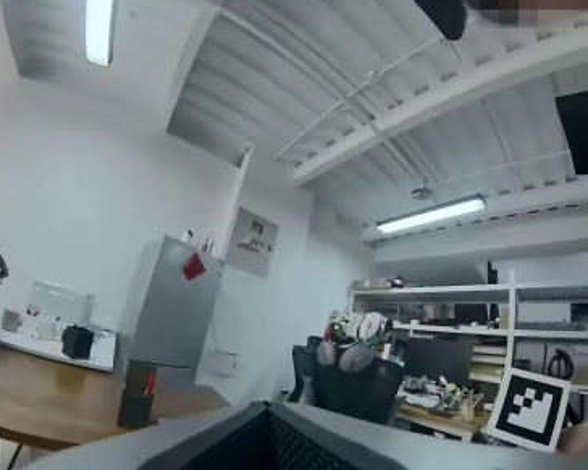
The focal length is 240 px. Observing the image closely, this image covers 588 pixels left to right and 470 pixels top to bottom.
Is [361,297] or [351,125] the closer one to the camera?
[351,125]

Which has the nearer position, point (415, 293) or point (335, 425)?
point (335, 425)

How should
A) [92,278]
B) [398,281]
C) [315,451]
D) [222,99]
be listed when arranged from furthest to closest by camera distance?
1. [398,281]
2. [222,99]
3. [92,278]
4. [315,451]

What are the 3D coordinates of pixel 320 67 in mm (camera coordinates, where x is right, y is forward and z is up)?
(224, 1798, 1315)

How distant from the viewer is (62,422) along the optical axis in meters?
0.296

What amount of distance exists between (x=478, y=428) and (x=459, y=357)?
35.57 inches

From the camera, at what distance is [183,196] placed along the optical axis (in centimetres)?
226.4

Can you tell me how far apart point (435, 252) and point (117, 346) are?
13.030 ft

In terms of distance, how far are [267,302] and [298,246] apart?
0.764 meters

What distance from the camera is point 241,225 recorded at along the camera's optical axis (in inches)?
94.23

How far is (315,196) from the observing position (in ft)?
11.362

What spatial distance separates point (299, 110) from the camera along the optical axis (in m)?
2.251

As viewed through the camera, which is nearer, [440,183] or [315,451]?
[315,451]

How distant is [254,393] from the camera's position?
2075 millimetres

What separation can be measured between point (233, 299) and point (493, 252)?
10.975 ft

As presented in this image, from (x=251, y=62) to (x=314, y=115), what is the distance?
734mm

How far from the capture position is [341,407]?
108.8cm

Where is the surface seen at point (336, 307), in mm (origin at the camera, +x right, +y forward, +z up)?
(611, 3276, -996)

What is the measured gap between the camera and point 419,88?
1.788 m

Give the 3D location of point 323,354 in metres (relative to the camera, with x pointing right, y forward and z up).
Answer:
(0.156, 1.093, -0.577)

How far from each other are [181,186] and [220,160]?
57.0 cm

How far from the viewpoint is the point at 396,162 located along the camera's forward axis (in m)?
2.594

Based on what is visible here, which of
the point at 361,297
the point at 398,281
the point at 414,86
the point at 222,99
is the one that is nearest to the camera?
the point at 414,86
